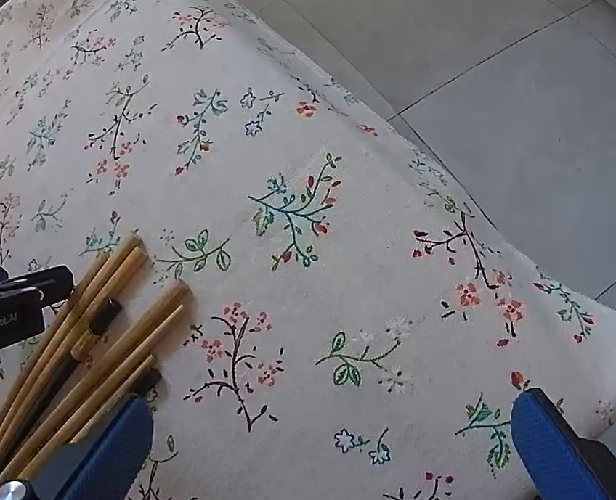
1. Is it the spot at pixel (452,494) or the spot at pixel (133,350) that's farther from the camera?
For the spot at pixel (452,494) versus the spot at pixel (133,350), the deeper object is the spot at pixel (133,350).
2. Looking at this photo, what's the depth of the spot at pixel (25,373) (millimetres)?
The z-distance from the camera to the spot at pixel (25,373) is 226 millimeters.
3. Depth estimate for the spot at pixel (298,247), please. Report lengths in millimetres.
By my estimate, the spot at pixel (298,247) is 199 millimeters from the camera.
